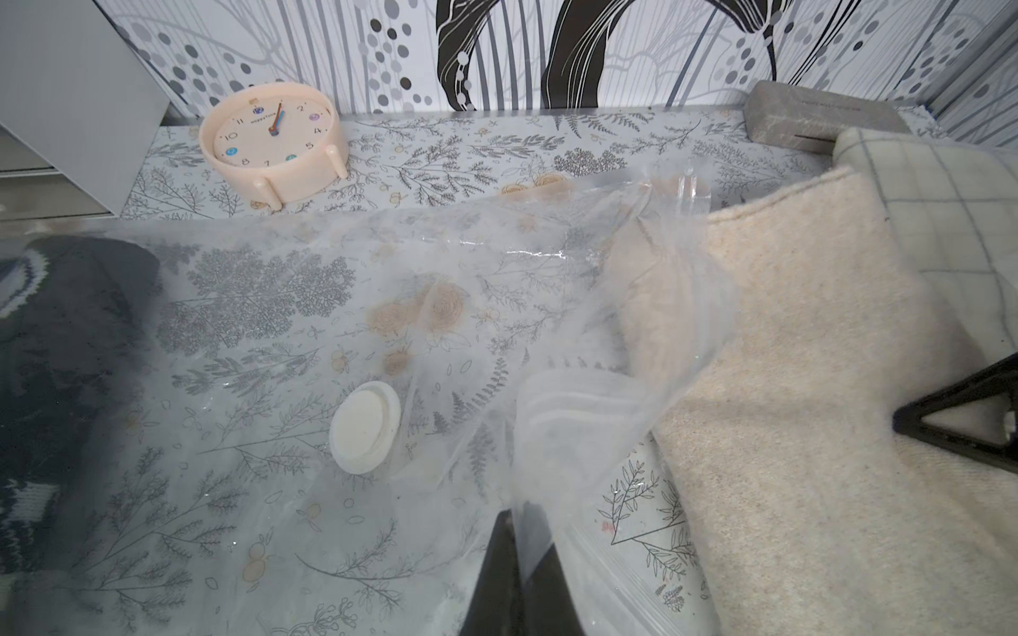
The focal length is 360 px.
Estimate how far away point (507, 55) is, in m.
0.408
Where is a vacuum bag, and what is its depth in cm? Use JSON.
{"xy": [551, 264], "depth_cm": 33.4}
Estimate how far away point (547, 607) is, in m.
0.064
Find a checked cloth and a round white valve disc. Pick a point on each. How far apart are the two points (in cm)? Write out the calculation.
Checked cloth: pixel (936, 209), depth ~ 31.2 cm
Round white valve disc: pixel (365, 428), depth ~ 26.6 cm
Difference across the image ~ 50.7 cm
Depth difference = 31.2 - 26.6 = 4.6 cm
Distance = sqrt(difference across the image**2 + depth difference**2) = sqrt(50.7**2 + 4.6**2) = 50.9 cm
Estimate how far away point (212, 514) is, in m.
0.239
